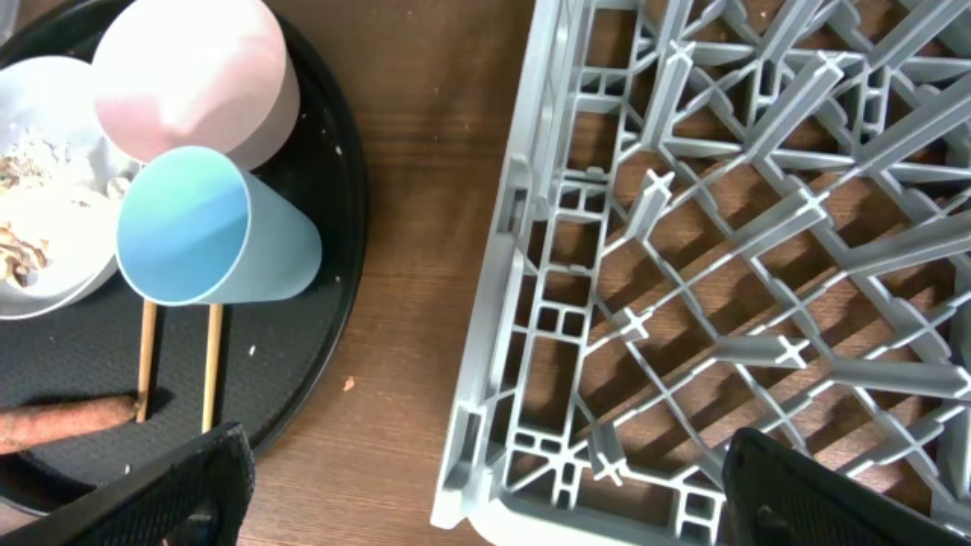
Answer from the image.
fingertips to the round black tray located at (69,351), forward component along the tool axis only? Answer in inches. 8.1
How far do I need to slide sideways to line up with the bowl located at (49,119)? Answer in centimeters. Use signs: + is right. -32.6
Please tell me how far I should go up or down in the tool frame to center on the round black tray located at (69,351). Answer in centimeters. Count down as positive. 11.7
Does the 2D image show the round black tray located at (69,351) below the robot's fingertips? no
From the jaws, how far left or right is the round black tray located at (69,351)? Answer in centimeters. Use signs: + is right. -28.3
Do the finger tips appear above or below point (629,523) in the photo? above
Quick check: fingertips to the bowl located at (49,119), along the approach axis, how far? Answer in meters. 0.306
